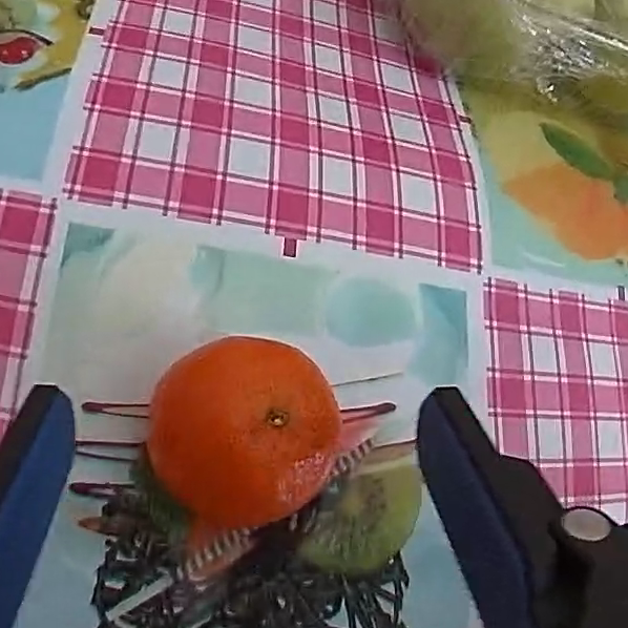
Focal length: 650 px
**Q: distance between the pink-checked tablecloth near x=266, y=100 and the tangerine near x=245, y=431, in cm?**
Around 11.2 cm, point to point.

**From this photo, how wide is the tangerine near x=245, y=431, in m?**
I'd say 0.038 m.

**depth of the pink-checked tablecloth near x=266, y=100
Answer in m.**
Close to 0.197 m.

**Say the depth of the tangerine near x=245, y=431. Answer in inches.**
Maybe 4.6 in.

